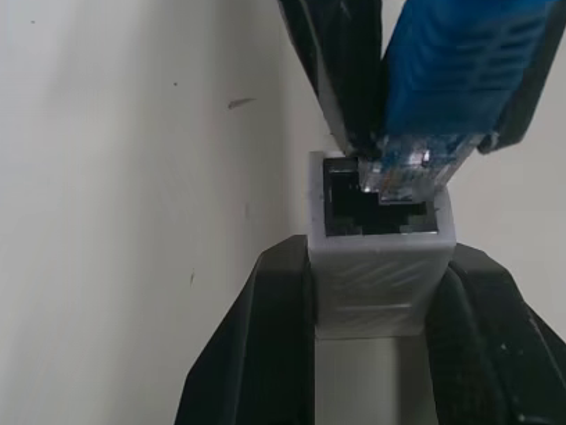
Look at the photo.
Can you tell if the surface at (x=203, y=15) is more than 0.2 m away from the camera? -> Nope.
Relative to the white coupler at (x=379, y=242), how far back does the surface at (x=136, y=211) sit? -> 0.046 m.
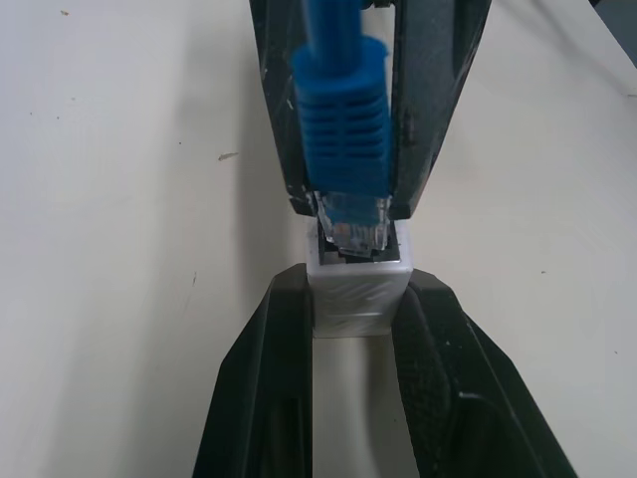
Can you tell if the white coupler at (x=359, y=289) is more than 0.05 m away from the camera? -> Yep.
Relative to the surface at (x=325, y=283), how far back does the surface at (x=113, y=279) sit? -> 0.030 m.
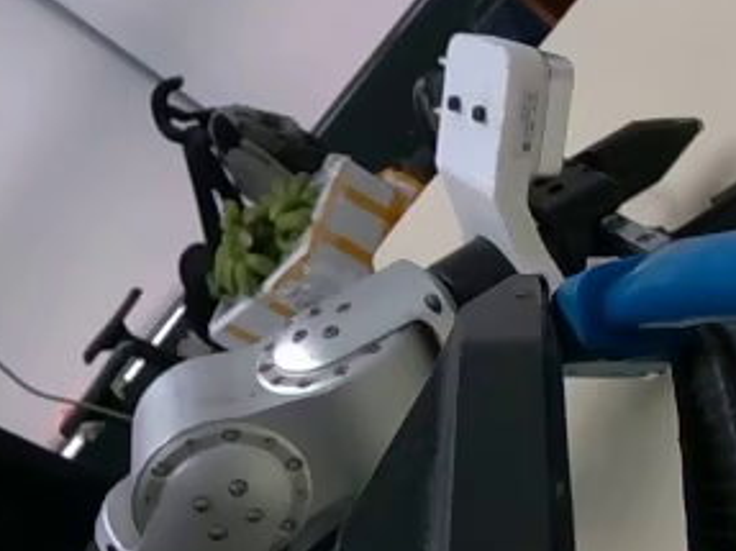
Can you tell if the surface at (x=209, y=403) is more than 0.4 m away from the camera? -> Nope.
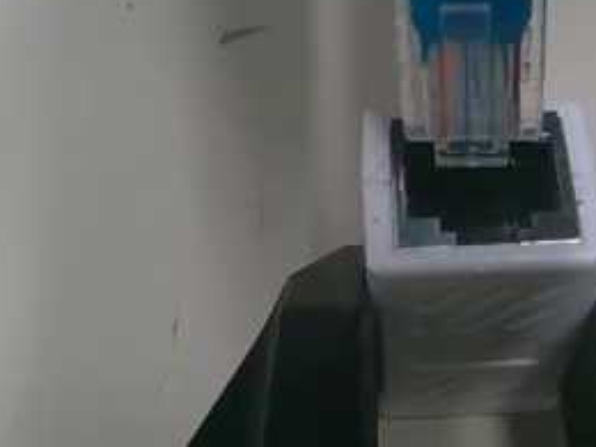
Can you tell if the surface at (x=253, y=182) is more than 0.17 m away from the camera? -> Nope.
